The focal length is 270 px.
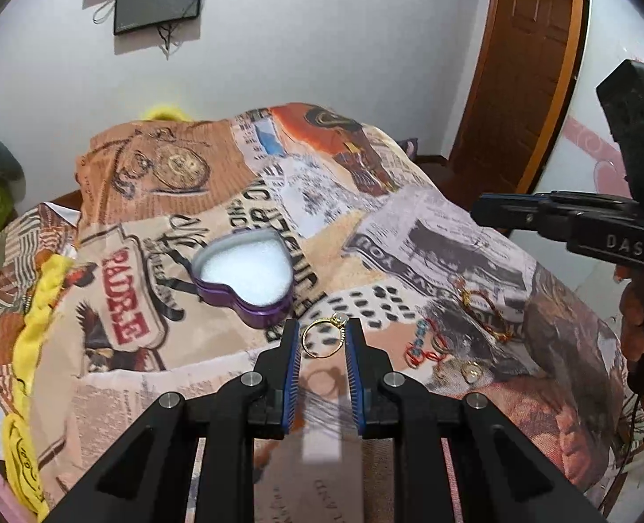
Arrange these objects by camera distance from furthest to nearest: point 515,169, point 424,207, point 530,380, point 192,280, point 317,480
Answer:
1. point 515,169
2. point 424,207
3. point 192,280
4. point 530,380
5. point 317,480

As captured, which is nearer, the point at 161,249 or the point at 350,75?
the point at 161,249

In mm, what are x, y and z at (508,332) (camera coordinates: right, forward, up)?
(177, 208, -68)

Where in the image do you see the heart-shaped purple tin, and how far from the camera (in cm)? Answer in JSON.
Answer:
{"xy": [245, 276], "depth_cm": 25.0}

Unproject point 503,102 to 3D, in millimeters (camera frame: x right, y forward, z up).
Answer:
(1283, 1363, 1122)

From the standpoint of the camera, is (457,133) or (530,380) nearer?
(530,380)

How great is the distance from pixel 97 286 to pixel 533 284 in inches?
20.57

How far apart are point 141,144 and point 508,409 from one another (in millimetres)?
677

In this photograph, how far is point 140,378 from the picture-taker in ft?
0.597

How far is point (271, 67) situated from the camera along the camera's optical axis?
110.9cm

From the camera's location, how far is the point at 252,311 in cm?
22.5

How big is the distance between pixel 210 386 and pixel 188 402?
14.4 cm

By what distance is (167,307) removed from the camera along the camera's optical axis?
0.240m

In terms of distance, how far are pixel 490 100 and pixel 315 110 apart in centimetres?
163.6

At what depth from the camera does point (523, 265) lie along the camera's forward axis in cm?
30.4

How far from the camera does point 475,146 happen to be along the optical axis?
5.637 ft

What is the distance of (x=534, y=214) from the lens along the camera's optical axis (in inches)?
4.36

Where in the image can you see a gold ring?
[322, 337]

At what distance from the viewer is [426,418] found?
0.061 metres

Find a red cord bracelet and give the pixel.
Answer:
(482, 313)
